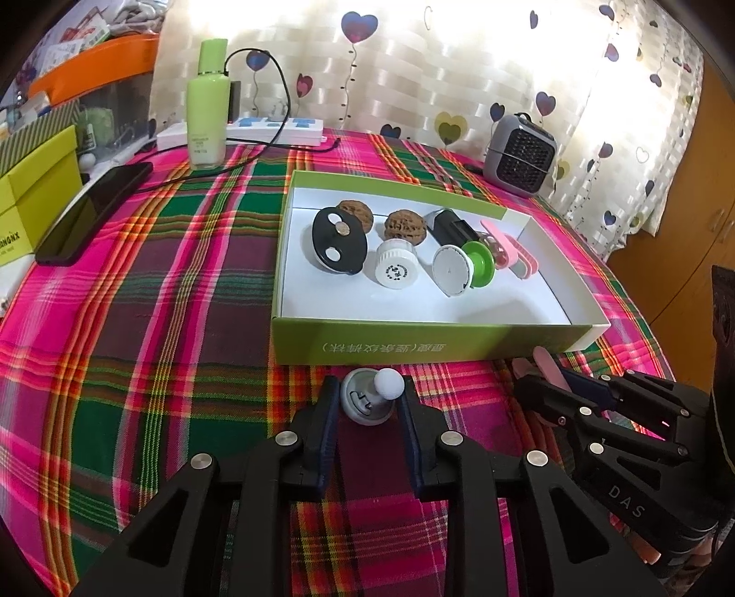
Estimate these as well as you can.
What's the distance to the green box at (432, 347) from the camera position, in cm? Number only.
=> 13.3
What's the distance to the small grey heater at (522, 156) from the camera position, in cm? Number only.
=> 35.2
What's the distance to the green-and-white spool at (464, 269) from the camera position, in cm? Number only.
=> 16.7
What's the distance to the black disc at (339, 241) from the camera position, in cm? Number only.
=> 17.0
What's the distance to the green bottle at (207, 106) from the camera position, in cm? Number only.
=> 19.5
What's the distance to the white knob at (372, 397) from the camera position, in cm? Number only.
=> 11.2
